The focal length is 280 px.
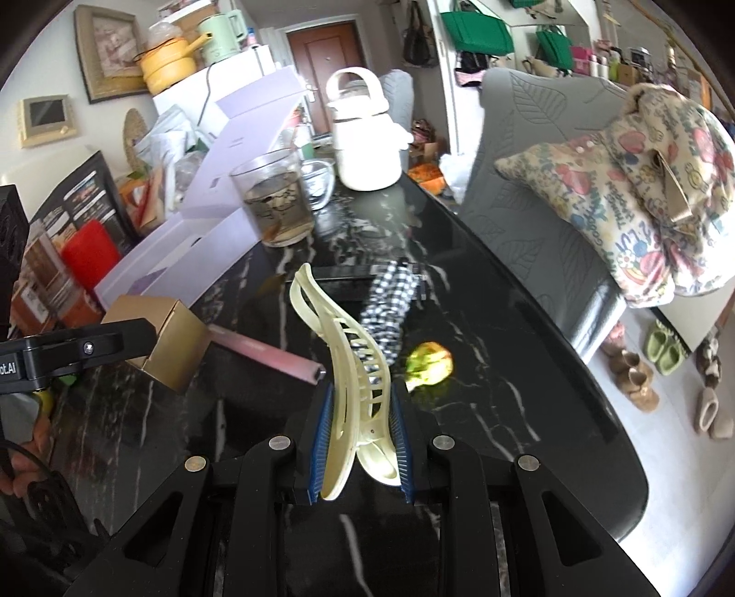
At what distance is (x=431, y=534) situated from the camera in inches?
4.46

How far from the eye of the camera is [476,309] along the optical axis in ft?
0.703

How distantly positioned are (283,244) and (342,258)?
0.091 m

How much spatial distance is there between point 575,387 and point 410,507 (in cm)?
13.4

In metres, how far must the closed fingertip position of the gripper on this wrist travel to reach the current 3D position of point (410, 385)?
0.049

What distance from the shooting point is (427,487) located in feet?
0.205

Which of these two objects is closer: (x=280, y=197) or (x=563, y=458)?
(x=563, y=458)

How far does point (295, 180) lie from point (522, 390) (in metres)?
0.302

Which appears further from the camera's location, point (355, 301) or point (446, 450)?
point (355, 301)

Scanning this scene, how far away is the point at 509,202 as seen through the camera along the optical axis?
0.402 metres

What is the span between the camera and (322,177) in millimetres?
388

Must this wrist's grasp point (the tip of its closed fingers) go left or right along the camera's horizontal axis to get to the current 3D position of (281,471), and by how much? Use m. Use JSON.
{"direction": "left", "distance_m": 0.024}

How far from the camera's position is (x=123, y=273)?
14.14 inches

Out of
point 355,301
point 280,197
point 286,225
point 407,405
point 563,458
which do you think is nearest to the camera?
point 407,405

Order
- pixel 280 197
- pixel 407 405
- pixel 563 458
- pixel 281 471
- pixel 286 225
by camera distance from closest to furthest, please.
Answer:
pixel 281 471 < pixel 407 405 < pixel 563 458 < pixel 280 197 < pixel 286 225

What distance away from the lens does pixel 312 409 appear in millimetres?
93

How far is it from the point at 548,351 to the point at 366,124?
0.353 m

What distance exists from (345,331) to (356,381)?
0.086 feet

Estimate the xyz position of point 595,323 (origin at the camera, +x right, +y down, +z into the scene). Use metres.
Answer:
(0.292, 0.012, 0.263)

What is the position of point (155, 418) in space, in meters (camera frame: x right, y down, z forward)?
(-0.189, 0.096, 0.196)

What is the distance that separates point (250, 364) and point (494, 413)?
0.618ft

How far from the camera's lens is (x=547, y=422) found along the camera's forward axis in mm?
140

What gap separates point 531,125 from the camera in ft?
1.060

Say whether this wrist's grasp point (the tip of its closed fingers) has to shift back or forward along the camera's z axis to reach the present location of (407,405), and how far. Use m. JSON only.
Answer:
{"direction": "back", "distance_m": 0.030}

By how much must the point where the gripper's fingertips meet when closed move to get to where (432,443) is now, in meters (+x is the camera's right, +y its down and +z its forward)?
(0.020, 0.002, -0.053)

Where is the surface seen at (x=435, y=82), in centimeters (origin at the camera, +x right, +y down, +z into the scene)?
(54.8, -171.5, 152.6)
